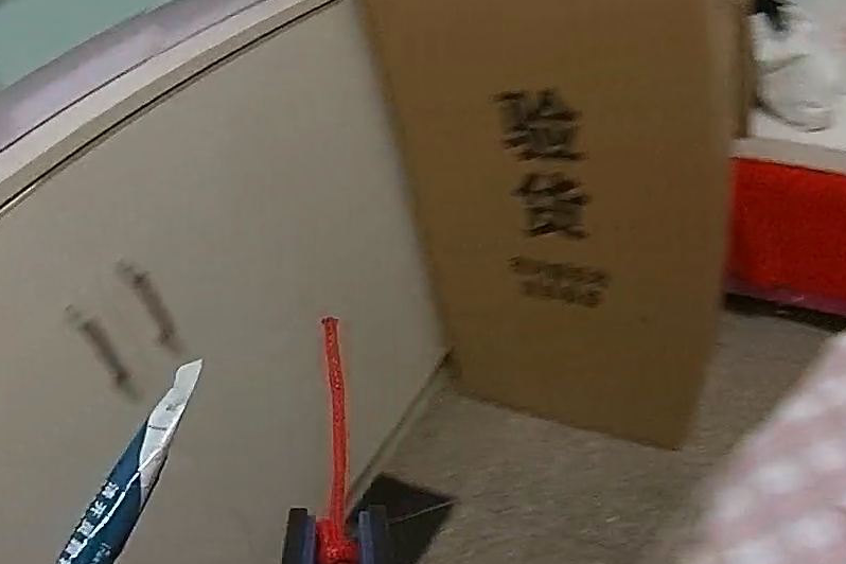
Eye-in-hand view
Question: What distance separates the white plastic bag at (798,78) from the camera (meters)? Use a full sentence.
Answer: Along the camera's viewing axis, the white plastic bag at (798,78) is 0.843 m out.

